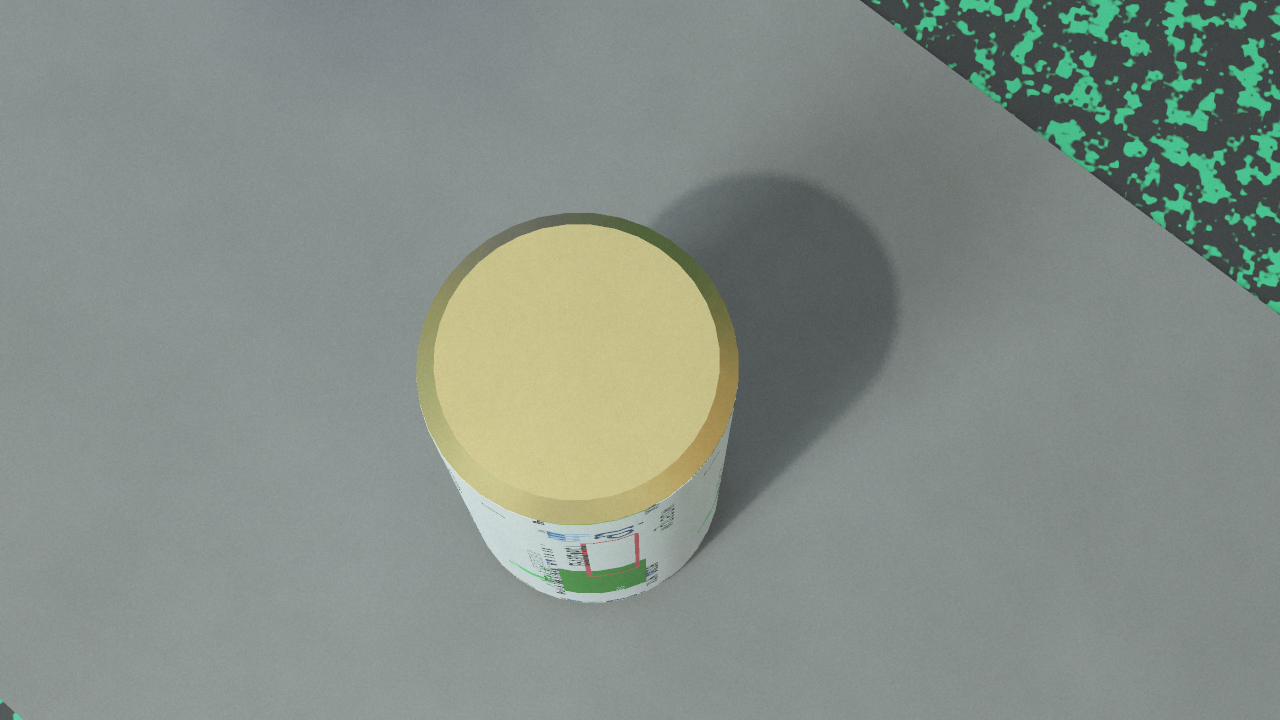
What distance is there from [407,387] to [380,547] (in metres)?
0.044

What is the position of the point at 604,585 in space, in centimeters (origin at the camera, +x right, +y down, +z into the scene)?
(-0.9, 5.5, 45.1)

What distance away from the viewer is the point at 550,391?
1.225 feet

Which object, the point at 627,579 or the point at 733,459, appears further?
the point at 733,459

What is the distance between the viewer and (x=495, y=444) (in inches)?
14.58

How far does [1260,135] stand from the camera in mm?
519

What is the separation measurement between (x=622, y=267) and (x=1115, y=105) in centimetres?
20.4

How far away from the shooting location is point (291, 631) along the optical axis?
48.3cm

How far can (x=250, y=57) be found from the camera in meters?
0.526

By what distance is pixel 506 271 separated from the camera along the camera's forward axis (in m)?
0.380

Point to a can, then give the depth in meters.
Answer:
(582, 401), 0.373 meters

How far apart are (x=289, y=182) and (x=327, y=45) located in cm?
4.2

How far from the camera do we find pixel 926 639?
481mm

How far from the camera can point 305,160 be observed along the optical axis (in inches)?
20.37

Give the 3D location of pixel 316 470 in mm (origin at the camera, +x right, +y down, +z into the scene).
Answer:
(-86, 29, 494)

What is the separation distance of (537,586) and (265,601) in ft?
0.240

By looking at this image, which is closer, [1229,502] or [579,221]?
[579,221]

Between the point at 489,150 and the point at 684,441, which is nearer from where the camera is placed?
the point at 684,441
